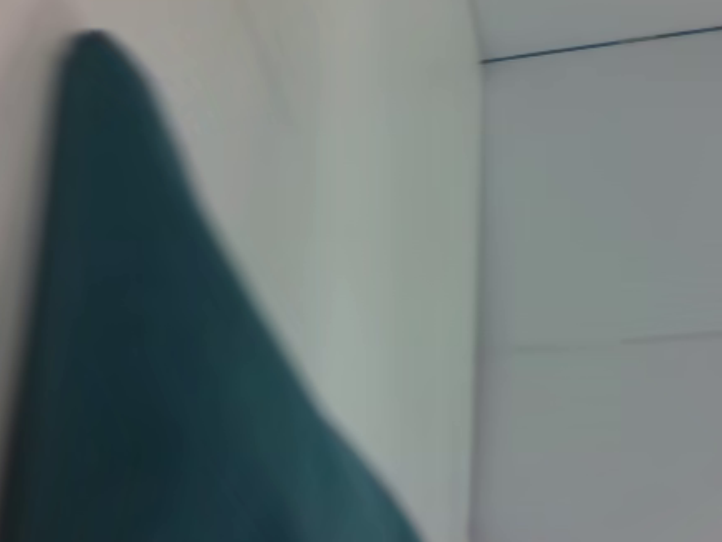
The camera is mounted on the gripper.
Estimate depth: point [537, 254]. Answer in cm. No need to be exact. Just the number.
101
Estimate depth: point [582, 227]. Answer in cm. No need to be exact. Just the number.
101
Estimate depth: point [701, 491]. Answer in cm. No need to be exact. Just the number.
83
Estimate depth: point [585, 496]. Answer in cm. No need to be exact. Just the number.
86
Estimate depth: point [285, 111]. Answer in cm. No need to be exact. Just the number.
45
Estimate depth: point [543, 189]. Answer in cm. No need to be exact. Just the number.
105
